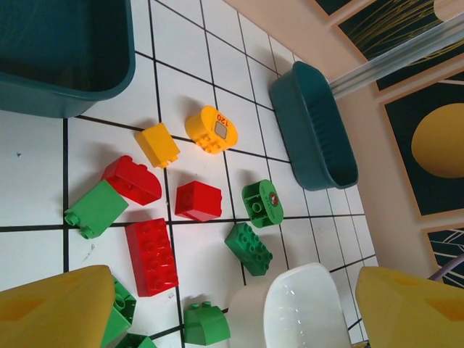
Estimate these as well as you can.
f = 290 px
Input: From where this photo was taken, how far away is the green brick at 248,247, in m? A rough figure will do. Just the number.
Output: 0.34
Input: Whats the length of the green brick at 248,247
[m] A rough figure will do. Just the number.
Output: 0.07
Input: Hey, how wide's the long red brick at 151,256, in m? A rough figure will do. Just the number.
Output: 0.04
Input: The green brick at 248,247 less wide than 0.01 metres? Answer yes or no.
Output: No.
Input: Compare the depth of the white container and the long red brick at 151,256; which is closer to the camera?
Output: long red brick
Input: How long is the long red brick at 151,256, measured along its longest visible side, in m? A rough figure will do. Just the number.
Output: 0.06
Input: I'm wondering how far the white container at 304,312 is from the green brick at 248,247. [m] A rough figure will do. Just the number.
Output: 0.14
